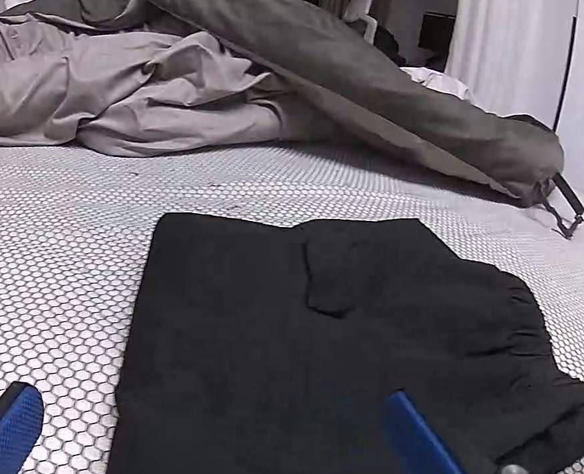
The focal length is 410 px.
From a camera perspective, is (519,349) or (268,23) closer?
(519,349)

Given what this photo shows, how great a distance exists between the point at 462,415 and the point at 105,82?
697 mm

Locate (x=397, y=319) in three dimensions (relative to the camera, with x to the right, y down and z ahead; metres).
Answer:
(0.090, 0.067, 0.333)

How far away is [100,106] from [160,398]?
1.873 feet

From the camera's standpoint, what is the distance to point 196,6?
79.3cm

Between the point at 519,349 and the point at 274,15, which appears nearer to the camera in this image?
the point at 519,349

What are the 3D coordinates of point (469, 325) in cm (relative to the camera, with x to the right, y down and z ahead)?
(15.9, 7.2, 33.2)

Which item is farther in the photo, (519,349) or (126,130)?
(126,130)

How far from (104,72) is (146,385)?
0.602 meters

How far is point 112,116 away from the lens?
24.91 inches

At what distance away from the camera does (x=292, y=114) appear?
0.763m

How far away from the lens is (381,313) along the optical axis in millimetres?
337

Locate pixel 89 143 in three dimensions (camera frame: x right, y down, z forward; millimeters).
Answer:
(-344, -171, 639)

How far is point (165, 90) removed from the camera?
66.2 cm

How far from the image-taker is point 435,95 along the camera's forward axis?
2.294 ft

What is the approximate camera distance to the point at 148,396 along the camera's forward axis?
0.729 ft

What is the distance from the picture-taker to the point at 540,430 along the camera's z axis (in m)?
0.248

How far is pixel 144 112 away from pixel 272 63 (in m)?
0.254

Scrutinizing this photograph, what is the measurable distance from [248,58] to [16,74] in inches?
17.44

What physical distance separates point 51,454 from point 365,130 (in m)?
0.680

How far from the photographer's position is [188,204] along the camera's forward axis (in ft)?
1.665
